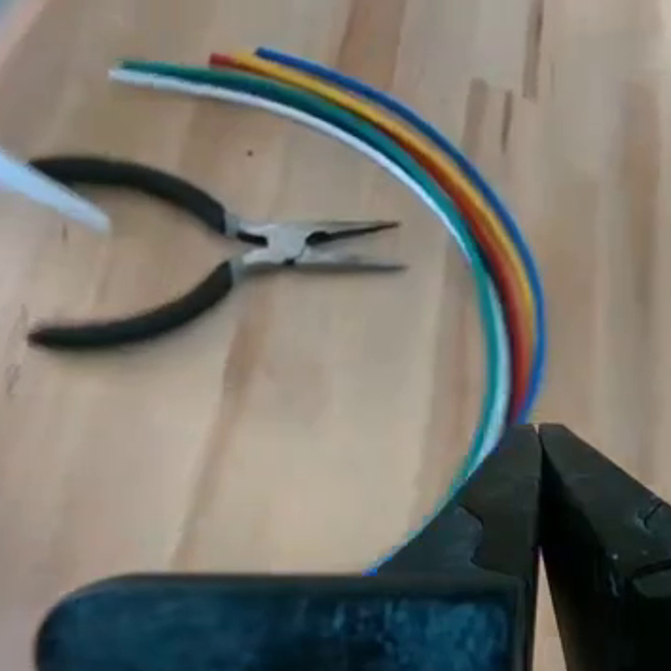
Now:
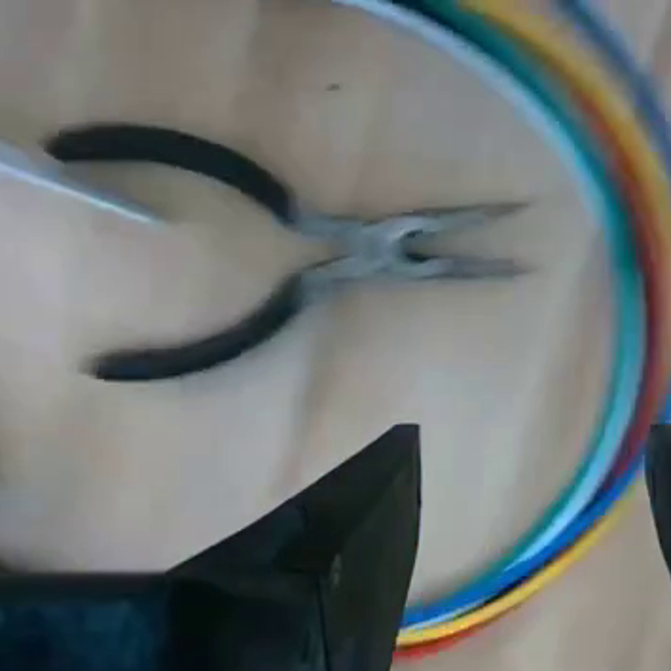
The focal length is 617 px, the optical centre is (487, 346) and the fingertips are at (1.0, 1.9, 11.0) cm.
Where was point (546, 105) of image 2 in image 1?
[401, 166]
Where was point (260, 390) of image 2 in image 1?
[193, 362]
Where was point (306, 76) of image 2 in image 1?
[230, 146]
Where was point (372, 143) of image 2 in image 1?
[281, 186]
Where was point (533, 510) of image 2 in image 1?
[451, 464]
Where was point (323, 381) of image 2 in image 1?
[247, 358]
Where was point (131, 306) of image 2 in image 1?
[79, 300]
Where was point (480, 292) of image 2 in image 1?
[368, 285]
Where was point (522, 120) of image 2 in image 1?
[385, 174]
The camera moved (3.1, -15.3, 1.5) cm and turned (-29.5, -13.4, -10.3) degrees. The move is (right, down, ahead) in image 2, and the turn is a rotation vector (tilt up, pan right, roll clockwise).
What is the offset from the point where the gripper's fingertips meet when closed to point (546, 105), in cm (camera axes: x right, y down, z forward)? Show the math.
In image 1: (401, 166)
Lens distortion: small
With the camera's turn undone = (401, 166) rotated by (29.5, 13.4, 10.3) degrees = (627, -292)
Disparity in y = -292 - 105 = -397 px
Pixels from centre = -292 - 346 = -638 px
Depth = (focal length * move down - pixels from centre * move ahead) / disparity = (617 * (-15.3) - (-638) * 1.5) / (-397) = (-9440.1 - (-957)) / (-397) = -8483.1 / (-397) = 21.4 cm
Right of the camera = (x - centre x) * depth / focal length = (546 - 487) * 21.4 / 617 = 2.0 cm
Down from the camera = (y - centre y) * depth / focal length = (105 - 346) * 21.4 / 617 = -8.4 cm
From the fingertips = (right, down, depth) - fingertips = (2.0, -8.4, 21.4) - (1.0, 1.9, 11.0) = (1.0, -10.3, 10.4) cm
Between the fingers? no
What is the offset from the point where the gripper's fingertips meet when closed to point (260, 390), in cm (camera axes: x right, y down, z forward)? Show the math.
In image 1: (193, 362)
Lens distortion: small
With the camera's turn undone = (193, 362) rotated by (29.5, 13.4, 10.3) degrees = (360, -15)
Disparity in y = -15 - 390 = -405 px
Pixels from centre = -15 - 346 = -361 px
Depth = (focal length * move down - pixels from centre * move ahead) / disparity = (617 * (-15.3) - (-361) * 1.5) / (-405) = (-9440.1 - (-541.5)) / (-405) = -8898.6 / (-405) = 22.0 cm
Right of the camera = (x - centre x) * depth / focal length = (260 - 487) * 22.0 / 617 = -8.1 cm
Down from the camera = (y - centre y) * depth / focal length = (390 - 346) * 22.0 / 617 = 1.6 cm
From the fingertips = (right, down, depth) - fingertips = (-8.1, 1.6, 22.0) - (1.0, 1.9, 11.0) = (-9.1, -0.3, 11.0) cm
Between the fingers? no
